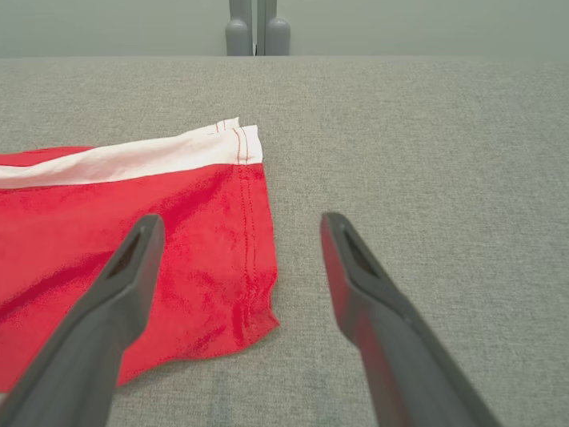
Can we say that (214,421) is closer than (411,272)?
Yes

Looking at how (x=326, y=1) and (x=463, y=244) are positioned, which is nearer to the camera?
(x=463, y=244)

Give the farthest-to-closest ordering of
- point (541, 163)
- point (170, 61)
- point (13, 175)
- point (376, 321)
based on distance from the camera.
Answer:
point (170, 61), point (541, 163), point (13, 175), point (376, 321)

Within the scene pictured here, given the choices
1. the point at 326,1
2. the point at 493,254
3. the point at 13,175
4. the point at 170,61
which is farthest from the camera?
the point at 326,1

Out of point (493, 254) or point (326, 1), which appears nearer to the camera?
point (493, 254)

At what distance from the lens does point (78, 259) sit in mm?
207

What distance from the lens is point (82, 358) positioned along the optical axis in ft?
0.21

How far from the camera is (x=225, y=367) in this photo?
0.21 metres

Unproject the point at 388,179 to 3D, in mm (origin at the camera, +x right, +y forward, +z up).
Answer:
(73, 293, 24)

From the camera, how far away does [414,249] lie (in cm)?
26.2

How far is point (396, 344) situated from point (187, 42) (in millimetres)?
712

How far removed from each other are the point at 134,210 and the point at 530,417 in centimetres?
23.6

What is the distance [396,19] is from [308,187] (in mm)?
513

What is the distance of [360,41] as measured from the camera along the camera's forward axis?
0.69 m

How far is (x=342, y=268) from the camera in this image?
0.09 meters

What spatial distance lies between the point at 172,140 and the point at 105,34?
524 millimetres

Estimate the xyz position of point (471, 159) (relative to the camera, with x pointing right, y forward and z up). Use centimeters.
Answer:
(13.7, 31.2, 4.1)

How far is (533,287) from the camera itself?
256mm

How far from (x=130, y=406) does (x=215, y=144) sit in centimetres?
16.9

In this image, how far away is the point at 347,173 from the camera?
29.3cm

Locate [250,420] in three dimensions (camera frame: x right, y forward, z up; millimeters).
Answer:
(-17, 200, -103)

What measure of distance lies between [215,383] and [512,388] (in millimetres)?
153

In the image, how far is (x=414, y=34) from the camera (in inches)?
26.98
